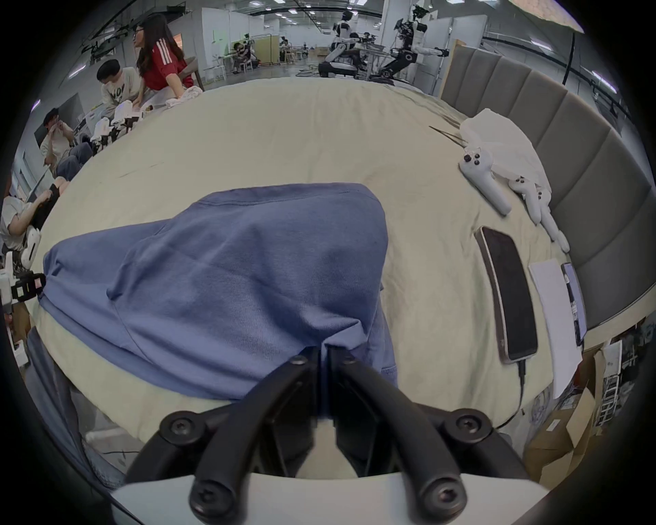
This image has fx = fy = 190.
The surface at x=373, y=155 — depth?
The surface at x=373, y=155 sits about 248 mm away.
Roughly how far is the surface at x=418, y=316 from the surface at x=373, y=155 in the actual scene?
roughly 225 mm
What's the range from the camera to the surface at x=242, y=191?
About 177 mm from the camera.
Figure out whether the surface at x=218, y=384 or the surface at x=290, y=372 is nearer the camera.
The surface at x=290, y=372 is closer.
So how far away from us is the surface at x=481, y=218 in this picture?
211 mm.
